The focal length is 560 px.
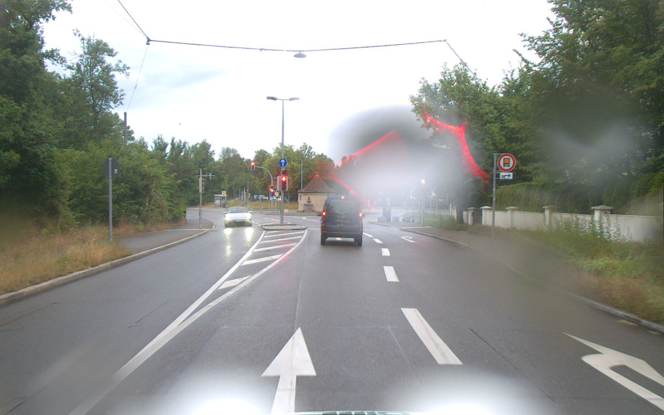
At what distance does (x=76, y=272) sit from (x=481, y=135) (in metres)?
24.7

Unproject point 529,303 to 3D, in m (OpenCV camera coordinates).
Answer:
(3.08, 1.53, 8.97)

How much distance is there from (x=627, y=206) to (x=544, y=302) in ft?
33.3

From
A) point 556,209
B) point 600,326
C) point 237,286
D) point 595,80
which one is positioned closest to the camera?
point 600,326

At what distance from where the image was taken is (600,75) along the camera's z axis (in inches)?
708

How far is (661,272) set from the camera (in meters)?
9.06

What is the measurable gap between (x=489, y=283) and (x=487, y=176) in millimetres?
26302

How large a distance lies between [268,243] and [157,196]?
44.2 ft

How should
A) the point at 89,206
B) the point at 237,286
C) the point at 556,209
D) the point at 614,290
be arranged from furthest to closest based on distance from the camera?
the point at 89,206, the point at 556,209, the point at 237,286, the point at 614,290

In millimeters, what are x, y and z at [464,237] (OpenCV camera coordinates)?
(5939, 1464, 26085)

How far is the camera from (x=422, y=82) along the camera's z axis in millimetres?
32769

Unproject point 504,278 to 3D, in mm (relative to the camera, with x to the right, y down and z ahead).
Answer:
(3669, 1559, 12245)

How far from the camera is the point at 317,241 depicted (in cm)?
2285

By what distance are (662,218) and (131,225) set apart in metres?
27.9

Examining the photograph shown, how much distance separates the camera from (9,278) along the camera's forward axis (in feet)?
33.2

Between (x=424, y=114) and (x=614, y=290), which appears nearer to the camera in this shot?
(x=614, y=290)

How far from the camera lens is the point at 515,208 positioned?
2590cm

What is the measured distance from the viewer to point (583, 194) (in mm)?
20242

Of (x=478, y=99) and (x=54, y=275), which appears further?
(x=478, y=99)

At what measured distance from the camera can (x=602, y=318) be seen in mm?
8008

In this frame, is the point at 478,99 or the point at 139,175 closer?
the point at 139,175

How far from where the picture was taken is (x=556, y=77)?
19.2 meters

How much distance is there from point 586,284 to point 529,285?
1.95 meters
